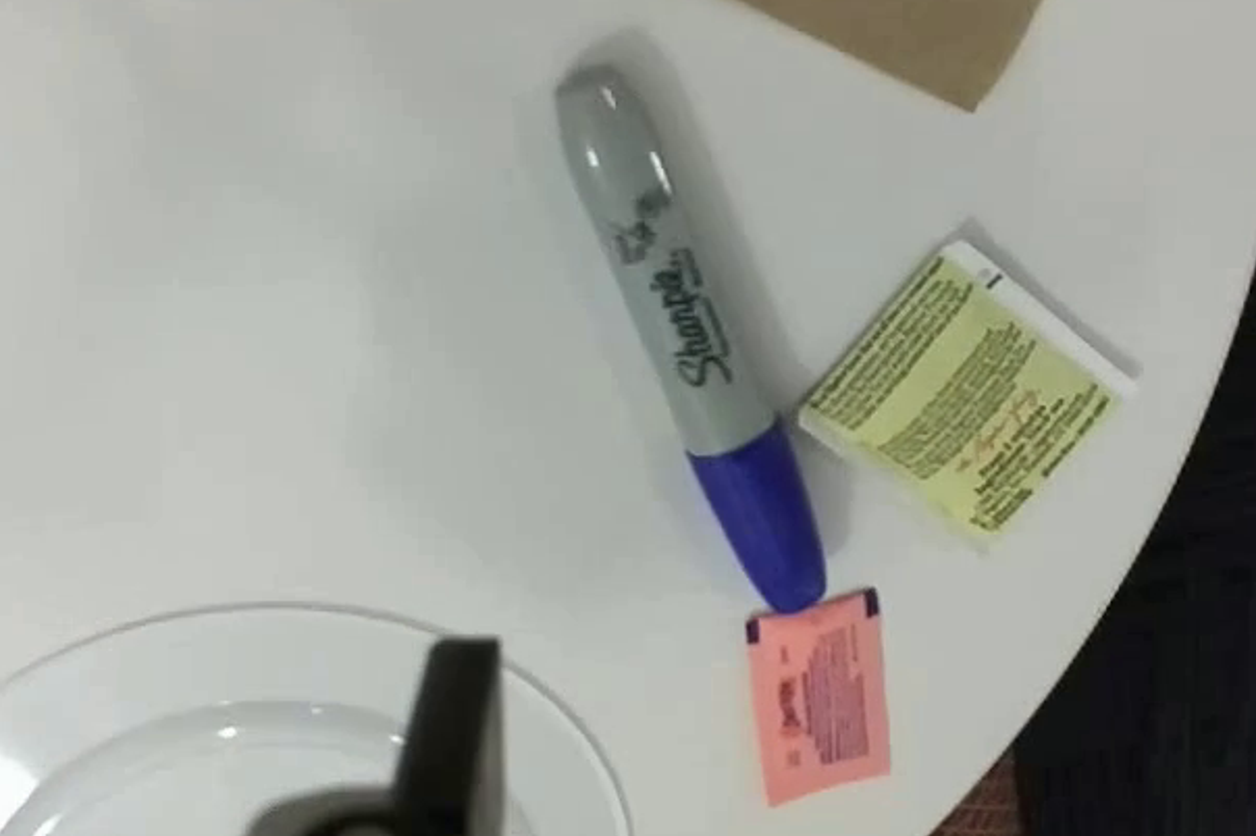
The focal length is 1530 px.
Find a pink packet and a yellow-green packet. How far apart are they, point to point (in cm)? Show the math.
Pink packet: pixel (824, 703), depth ≈ 40.9 cm
Yellow-green packet: pixel (967, 394), depth ≈ 37.0 cm
Offset across the image ≈ 8.5 cm
Depth offset = 40.9 − 37.0 = 3.9 cm
Straight-line distance = √(offset across the image² + depth offset²) = √(8.5² + 3.9²) = 9.4 cm
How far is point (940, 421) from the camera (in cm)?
37.2
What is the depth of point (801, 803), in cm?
42.7
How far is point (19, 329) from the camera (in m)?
0.309
